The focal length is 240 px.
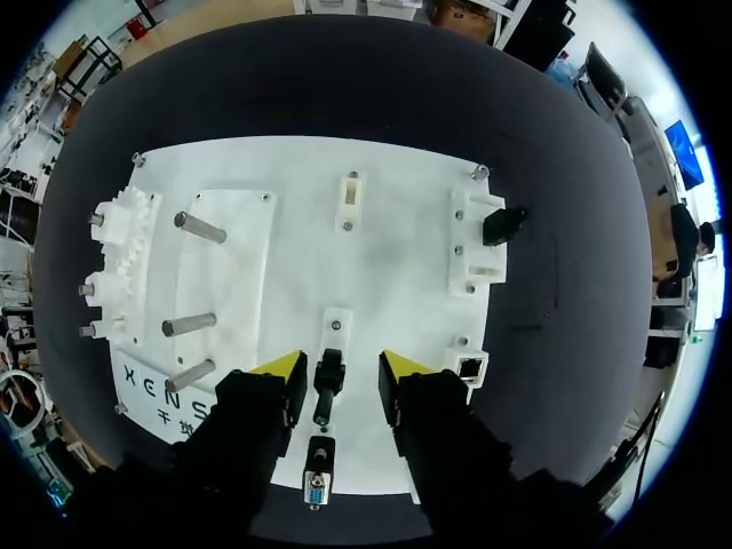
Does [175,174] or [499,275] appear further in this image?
[175,174]

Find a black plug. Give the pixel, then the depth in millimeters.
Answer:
(501,223), 98 millimeters

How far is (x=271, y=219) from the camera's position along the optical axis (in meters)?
0.133

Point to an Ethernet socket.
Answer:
(470, 366)

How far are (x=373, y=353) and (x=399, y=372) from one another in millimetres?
47

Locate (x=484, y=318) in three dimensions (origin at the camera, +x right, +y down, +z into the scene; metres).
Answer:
(0.084, 0.033, 0.135)

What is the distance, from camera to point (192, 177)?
138 millimetres

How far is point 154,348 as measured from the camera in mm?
126

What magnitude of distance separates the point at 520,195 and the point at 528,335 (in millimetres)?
110

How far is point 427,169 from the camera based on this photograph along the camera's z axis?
0.142m

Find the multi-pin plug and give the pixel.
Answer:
(318, 480)

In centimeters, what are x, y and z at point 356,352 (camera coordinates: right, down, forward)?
(0.2, 4.9, 13.2)

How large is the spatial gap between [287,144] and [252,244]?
70mm

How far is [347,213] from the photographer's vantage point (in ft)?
0.419

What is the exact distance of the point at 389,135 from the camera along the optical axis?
0.498ft

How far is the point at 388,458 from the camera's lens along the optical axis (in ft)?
0.416

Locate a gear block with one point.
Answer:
[118, 257]

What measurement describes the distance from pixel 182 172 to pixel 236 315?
0.117 metres

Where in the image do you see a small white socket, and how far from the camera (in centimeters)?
[335, 325], 13.1 centimeters

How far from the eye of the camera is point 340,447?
12.7 centimetres
